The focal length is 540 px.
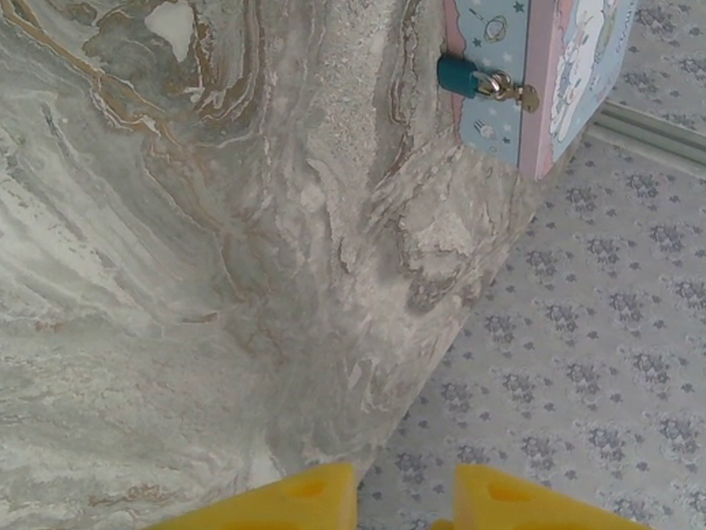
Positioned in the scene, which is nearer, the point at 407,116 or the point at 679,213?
the point at 407,116

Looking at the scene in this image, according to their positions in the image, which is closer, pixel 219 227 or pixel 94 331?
pixel 94 331

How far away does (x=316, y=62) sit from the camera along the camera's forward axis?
264mm

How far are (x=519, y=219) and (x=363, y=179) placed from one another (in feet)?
1.398

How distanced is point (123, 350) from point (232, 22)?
15.7cm

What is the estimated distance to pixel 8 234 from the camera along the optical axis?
7.45 inches

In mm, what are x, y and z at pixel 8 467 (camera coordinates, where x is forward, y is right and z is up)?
(242, -151, -89)

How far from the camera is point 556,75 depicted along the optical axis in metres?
0.321

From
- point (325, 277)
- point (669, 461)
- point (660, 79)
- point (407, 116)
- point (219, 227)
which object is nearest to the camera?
point (219, 227)

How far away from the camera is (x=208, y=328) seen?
0.304 m

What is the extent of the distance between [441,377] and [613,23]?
523 mm

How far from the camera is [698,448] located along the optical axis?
635 mm

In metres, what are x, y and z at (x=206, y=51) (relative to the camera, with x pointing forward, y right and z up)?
(0.213, -0.057, 0.084)

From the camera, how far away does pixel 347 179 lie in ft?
1.111

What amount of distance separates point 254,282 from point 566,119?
25.0cm

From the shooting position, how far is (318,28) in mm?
253

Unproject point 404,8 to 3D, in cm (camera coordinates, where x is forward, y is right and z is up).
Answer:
(29.6, 2.9, 14.3)

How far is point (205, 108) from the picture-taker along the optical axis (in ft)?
0.744

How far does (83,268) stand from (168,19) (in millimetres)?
102

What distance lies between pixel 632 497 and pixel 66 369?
0.668 meters

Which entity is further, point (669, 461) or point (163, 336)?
point (669, 461)

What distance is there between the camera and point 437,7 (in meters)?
0.319

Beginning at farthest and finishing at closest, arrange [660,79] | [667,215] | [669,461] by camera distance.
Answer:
[667,215]
[660,79]
[669,461]
